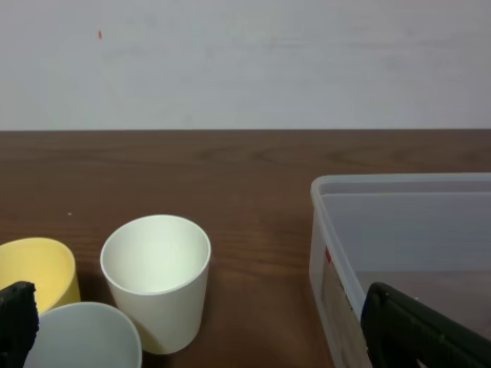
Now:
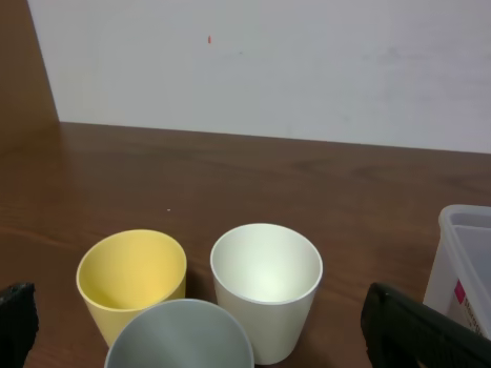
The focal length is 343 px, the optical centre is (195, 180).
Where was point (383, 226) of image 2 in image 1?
[276, 203]
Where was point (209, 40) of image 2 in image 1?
[99, 35]
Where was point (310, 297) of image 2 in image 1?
[202, 279]
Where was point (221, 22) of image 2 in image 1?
[109, 16]
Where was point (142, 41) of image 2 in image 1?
[26, 37]
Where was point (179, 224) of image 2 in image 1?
[80, 227]
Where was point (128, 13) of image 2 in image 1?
[6, 6]
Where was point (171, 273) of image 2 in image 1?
[60, 279]
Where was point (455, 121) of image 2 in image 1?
[332, 102]
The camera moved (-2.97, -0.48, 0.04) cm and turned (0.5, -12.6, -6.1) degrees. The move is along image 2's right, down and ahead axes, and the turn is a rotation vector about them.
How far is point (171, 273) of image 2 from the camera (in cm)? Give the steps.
Same point in image 1: (60, 279)
Lens distortion: small
Corrected for the turn = (60, 279) rotated by (-0.5, 12.6, 6.1) degrees = (132, 266)
Parallax in x = 132 - 171 = -39 px
Pixels from centre = 132 - 195 = -63 px
Depth = (focal length * move right - pixels from centre * move ahead) / parallax = (343 * (-2.97) - (-63) * 0.04) / (-39) = (-1018.71 - (-2.52)) / (-39) = -1016.19 / (-39) = 26.1 cm
